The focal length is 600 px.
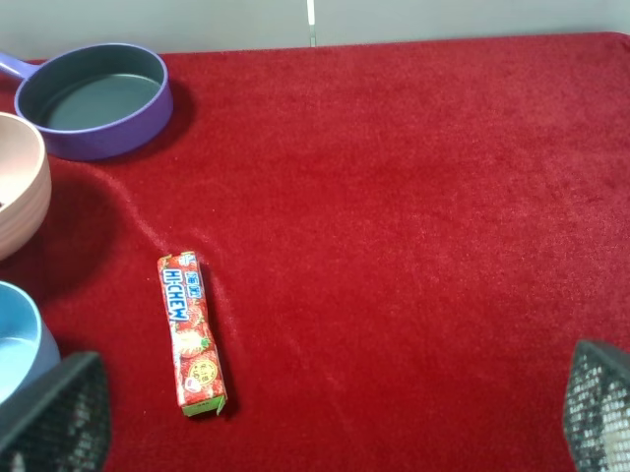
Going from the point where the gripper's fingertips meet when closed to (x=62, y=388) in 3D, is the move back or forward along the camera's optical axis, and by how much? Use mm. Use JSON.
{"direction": "back", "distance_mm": 18}

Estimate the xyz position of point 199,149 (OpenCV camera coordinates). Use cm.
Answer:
(-11.2, -8.2, 57.1)

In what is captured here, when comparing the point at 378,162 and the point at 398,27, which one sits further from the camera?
the point at 398,27

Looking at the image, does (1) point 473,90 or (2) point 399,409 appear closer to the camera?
(2) point 399,409

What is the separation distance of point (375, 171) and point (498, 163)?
0.363 ft

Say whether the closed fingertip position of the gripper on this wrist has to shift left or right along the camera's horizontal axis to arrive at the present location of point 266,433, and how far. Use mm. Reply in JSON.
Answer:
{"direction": "left", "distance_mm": 35}

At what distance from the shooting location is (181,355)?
40.7cm

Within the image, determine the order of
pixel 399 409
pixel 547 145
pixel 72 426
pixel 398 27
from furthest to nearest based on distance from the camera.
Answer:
pixel 398 27, pixel 547 145, pixel 399 409, pixel 72 426

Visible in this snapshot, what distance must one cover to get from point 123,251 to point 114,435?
0.516 ft

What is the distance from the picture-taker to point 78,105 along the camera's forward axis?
2.031ft

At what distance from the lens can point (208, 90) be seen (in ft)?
2.07

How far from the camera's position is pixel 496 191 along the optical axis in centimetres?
52.0

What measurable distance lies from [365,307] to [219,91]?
0.31m

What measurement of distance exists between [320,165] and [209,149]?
0.358ft

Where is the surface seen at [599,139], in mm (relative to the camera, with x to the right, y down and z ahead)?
(261, -90, 558)

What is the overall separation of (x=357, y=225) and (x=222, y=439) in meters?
0.20

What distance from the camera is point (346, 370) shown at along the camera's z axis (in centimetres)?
41.4

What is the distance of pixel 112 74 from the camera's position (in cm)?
64.9

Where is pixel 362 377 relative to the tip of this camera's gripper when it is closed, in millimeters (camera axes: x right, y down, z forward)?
(29, 67, 290)

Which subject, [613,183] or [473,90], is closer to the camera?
[613,183]

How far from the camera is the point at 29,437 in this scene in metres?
0.09

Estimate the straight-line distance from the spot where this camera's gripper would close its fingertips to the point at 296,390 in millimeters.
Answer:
296

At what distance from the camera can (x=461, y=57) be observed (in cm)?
65.0

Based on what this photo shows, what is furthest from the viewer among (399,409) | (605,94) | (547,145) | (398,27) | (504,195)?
(398,27)

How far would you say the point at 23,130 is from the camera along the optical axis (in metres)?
0.50

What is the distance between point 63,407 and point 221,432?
307 mm

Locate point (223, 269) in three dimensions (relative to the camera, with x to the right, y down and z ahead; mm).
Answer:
(-74, 27, 476)
